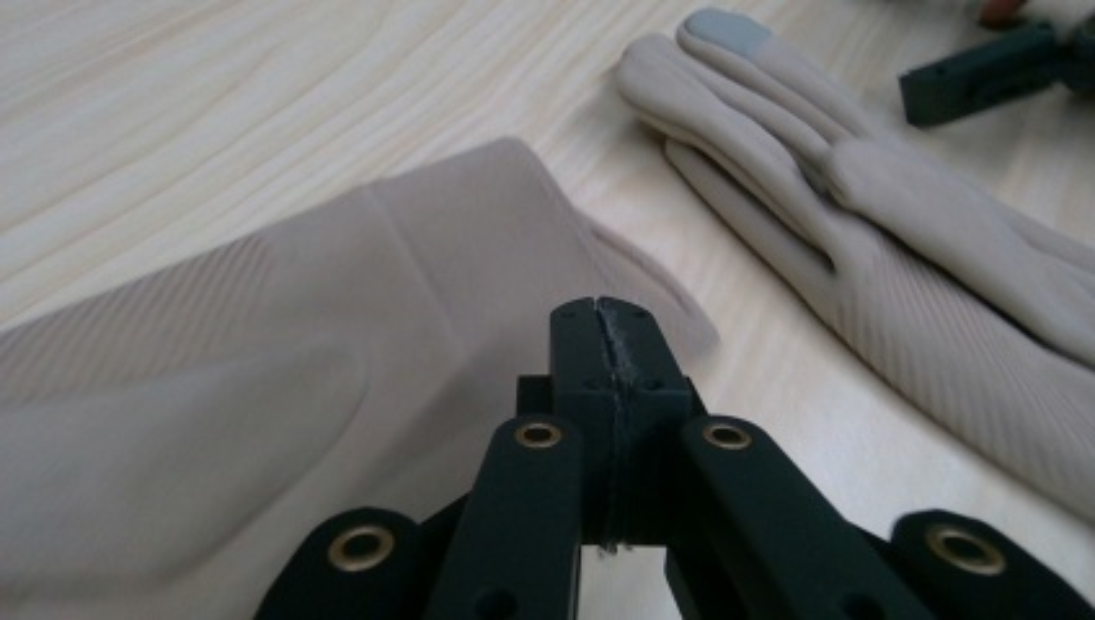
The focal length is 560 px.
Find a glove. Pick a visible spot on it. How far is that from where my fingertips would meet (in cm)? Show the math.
Where the fingertips would meet: pixel (595, 347), depth ≈ 11.4 cm
Glove: pixel (941, 280), depth ≈ 15.2 cm
Forward = object depth − fingertip depth = 15.2 − 11.4 = 3.8 cm
Right of the fingertips ≈ 9.8 cm
Down from the fingertips ≈ -1.6 cm
Distance = √(forward² + right² + down²) = √(3.8² + 9.8² + (-1.6)²) = 10.6 cm
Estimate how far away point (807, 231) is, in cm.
15.2
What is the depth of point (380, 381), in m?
0.14
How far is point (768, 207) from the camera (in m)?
0.16
